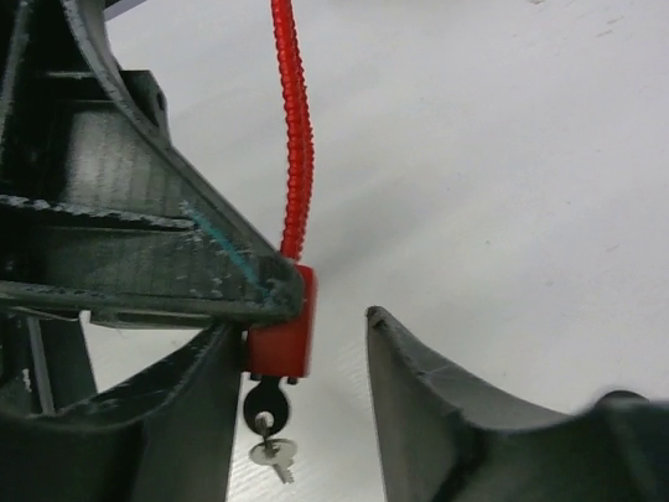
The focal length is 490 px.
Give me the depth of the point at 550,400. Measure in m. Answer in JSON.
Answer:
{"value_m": 0.258}
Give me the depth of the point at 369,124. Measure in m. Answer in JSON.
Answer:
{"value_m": 0.372}
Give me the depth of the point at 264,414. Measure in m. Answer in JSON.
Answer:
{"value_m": 0.128}
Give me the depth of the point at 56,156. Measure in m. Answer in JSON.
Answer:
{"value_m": 0.128}
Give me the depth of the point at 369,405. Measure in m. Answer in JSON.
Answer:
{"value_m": 0.110}
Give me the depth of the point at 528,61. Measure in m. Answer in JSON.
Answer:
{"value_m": 0.374}
